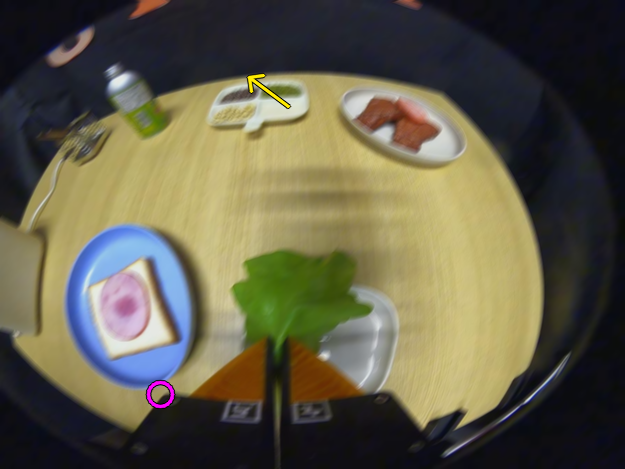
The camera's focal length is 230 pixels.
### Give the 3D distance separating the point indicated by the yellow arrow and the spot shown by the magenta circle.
68.4 cm

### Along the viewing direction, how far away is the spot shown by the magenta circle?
15.2 cm

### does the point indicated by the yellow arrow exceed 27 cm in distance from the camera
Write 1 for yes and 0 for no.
1

